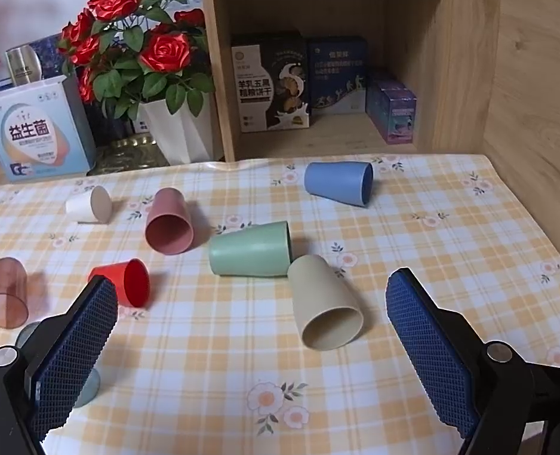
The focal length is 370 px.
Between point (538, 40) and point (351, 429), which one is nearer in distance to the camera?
point (351, 429)

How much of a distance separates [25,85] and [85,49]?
1.235 ft

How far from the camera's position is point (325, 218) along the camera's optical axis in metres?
0.591

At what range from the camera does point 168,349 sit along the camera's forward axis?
1.360ft

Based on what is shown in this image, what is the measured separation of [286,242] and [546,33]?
20.93 inches

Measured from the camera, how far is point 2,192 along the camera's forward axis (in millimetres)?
704

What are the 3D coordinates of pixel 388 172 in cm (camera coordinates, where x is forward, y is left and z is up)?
(68.5, -21.0, 10.2)

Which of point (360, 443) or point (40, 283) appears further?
point (40, 283)

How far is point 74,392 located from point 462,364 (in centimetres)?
9.6

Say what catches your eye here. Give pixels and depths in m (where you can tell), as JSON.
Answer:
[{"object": "teal cup", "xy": [85, 386]}, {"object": "beige cup", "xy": [325, 303], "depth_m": 0.380}]

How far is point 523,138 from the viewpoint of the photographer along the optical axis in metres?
0.555

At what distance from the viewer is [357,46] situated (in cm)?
83.6

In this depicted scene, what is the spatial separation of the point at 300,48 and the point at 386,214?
442 mm

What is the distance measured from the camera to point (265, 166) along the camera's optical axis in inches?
27.62

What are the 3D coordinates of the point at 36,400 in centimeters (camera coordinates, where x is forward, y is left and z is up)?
(6.3, 5.2, -4.1)

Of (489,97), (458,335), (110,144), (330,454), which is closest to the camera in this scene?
(458,335)

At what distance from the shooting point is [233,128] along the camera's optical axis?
70.6 cm

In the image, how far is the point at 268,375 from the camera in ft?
1.272
